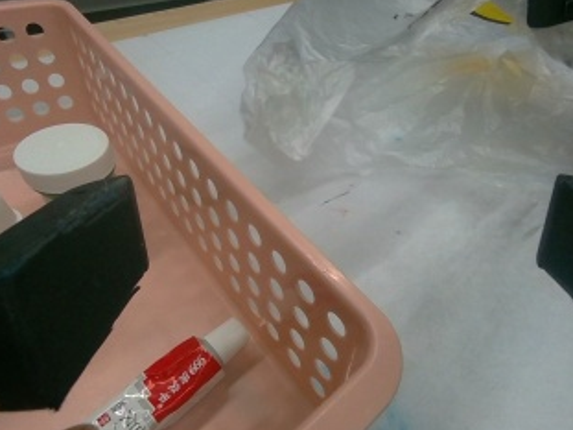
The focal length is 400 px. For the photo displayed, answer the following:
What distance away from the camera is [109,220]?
2.97 inches

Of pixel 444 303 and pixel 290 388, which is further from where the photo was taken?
pixel 444 303

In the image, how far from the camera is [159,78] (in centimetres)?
35.4

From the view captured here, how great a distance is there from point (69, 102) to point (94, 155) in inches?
4.64

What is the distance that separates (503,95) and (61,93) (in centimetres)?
34.9

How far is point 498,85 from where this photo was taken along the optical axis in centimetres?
35.0

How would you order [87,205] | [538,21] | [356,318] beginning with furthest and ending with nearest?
1. [538,21]
2. [356,318]
3. [87,205]

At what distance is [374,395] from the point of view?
9.6 cm

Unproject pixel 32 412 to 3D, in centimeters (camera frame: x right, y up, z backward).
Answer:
(-10.1, -7.9, -16.9)

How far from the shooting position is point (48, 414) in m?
0.169

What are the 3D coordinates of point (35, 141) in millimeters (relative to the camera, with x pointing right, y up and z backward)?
(-118, 35, -200)

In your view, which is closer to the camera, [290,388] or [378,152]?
[290,388]

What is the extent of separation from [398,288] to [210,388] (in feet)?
0.355

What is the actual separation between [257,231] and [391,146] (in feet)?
0.607

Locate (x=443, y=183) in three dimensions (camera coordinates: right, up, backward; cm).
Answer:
(11.0, 2.2, -27.2)

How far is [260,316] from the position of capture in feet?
0.579

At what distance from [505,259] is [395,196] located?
0.078 meters

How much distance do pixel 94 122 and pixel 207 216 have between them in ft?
0.546

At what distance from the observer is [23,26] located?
248 mm

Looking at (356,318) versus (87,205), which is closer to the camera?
(87,205)

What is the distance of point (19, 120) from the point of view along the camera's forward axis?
27.5 centimetres

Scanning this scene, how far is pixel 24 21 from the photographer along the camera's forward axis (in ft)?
0.809

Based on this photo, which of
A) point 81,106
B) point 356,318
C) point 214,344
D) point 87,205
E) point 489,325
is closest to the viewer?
point 87,205
